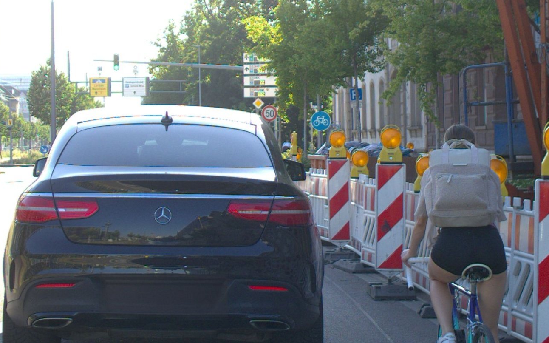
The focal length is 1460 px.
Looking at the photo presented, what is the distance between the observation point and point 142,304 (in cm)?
834

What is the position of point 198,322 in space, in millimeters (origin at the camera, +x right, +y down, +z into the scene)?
(-431, 850, 8264)

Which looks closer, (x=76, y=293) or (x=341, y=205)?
(x=76, y=293)

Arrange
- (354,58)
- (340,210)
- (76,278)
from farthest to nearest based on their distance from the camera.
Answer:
(354,58) > (340,210) > (76,278)

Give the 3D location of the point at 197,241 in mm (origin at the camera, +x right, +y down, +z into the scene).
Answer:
(-437, 397, 8300)

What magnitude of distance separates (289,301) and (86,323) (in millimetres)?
1166

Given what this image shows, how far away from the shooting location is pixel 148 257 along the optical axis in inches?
326

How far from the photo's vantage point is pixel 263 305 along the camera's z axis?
8.33m

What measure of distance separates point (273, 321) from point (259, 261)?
0.35 meters

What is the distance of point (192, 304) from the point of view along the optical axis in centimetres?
835

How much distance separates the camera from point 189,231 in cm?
821

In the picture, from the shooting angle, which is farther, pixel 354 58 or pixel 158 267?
pixel 354 58

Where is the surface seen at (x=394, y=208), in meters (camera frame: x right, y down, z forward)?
(1.17, 0.35, 14.25)

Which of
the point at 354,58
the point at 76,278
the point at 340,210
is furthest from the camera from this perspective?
the point at 354,58

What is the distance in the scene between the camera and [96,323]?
27.3 ft

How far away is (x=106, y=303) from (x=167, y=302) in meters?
0.36

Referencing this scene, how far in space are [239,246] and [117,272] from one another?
0.71 m

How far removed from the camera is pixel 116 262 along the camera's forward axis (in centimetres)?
824

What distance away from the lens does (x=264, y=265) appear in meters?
8.32

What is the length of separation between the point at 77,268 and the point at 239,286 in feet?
3.04

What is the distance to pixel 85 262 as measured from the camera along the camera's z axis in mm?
8276

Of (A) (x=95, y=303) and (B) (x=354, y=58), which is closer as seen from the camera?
(A) (x=95, y=303)

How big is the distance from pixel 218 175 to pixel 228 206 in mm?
239
